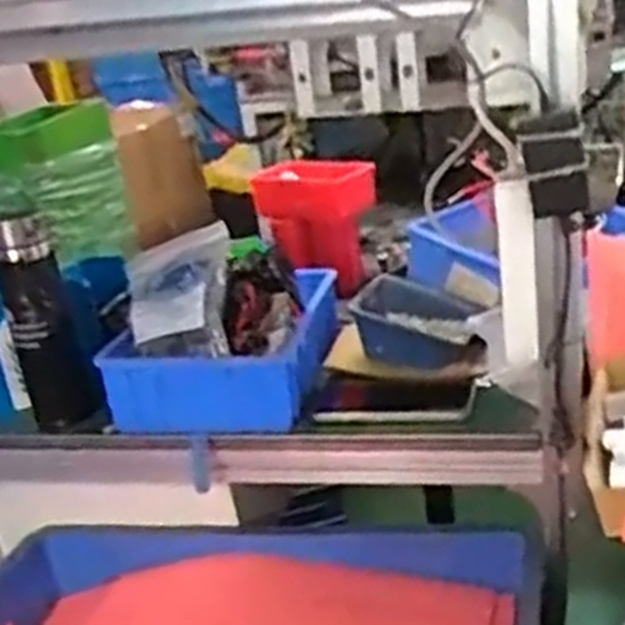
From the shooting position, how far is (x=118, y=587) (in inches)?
44.19

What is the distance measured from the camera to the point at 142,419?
103.6 cm

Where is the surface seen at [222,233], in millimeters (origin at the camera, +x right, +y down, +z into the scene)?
(-95, -82, 1088)

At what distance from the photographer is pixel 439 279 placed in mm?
1235

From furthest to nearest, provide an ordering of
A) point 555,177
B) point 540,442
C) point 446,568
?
point 446,568 > point 540,442 > point 555,177

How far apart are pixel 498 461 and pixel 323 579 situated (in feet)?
0.822

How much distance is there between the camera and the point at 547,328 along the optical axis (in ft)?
3.006

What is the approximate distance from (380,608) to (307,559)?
120mm

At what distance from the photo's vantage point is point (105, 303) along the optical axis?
1.169 meters

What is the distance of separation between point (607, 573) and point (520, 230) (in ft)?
1.077

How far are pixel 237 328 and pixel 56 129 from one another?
1.017ft

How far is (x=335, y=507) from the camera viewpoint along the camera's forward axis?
118.1cm

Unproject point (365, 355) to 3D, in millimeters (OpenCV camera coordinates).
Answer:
(62, 51, 1161)

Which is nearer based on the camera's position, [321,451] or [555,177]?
[555,177]

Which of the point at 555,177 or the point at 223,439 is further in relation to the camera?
the point at 223,439

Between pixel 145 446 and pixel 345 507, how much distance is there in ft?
0.894

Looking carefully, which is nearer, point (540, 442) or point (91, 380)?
point (540, 442)

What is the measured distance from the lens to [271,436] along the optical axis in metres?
1.009

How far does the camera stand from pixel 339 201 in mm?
1356

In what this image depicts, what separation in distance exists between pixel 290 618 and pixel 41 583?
1.002 feet

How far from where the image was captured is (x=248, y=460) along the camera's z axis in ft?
3.361

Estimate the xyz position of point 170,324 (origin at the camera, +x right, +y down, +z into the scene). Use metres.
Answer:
(-0.147, 0.015, 1.057)

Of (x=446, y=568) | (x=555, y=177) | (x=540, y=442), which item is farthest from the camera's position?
(x=446, y=568)
